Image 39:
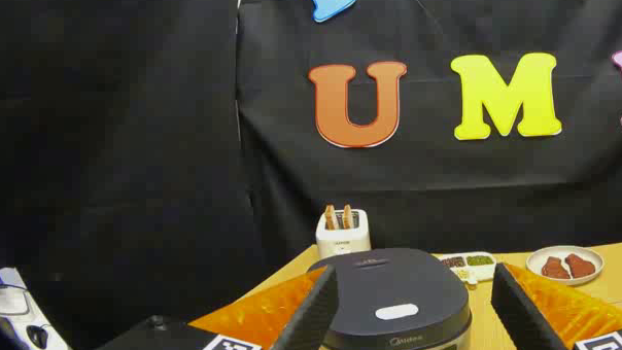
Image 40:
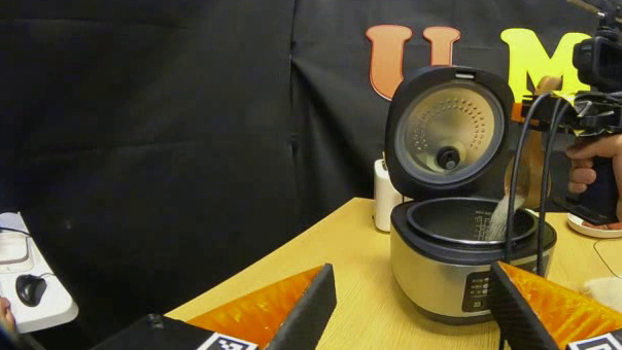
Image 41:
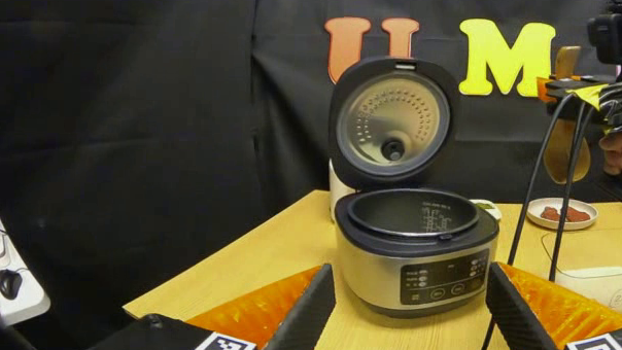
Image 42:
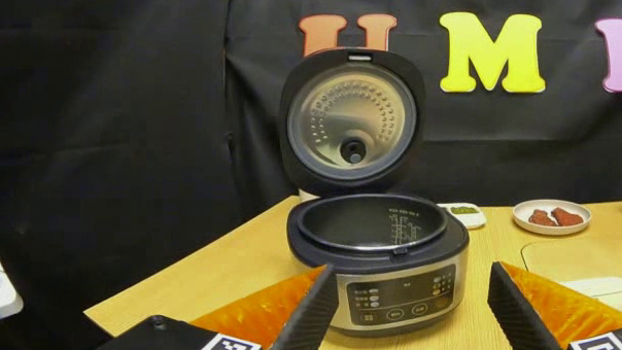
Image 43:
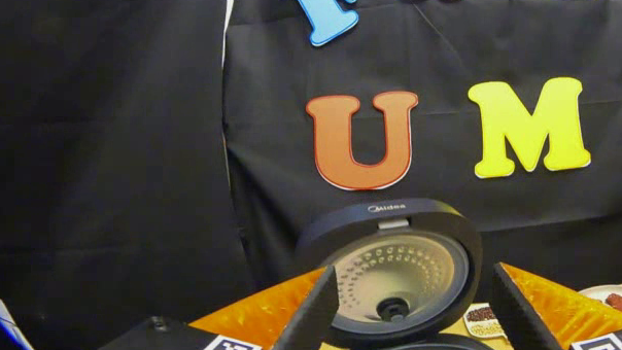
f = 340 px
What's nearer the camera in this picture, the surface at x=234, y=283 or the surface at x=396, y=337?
the surface at x=396, y=337
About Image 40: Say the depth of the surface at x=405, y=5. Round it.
~35in
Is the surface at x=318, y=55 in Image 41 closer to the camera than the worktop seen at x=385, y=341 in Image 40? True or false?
false
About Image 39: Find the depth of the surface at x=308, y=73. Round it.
~38in
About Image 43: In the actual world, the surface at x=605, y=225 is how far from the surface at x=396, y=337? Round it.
~28in
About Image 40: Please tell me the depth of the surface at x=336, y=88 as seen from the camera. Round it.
~40in
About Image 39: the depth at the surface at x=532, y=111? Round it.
~29in
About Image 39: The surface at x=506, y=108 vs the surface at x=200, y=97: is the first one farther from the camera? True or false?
false
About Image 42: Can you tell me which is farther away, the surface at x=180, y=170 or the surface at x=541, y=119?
the surface at x=180, y=170
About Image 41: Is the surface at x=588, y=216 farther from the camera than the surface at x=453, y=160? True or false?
false
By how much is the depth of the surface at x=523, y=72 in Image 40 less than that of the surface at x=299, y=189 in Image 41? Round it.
14in
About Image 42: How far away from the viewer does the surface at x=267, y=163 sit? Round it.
~42in
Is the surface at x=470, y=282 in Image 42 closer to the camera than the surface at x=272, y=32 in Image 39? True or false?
true
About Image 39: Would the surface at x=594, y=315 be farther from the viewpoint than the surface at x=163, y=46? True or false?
false
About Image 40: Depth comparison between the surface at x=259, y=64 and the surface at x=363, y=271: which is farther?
the surface at x=259, y=64
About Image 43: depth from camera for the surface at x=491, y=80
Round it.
~27in
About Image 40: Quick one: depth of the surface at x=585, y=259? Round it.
~18in
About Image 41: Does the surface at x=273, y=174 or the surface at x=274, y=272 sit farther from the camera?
the surface at x=273, y=174
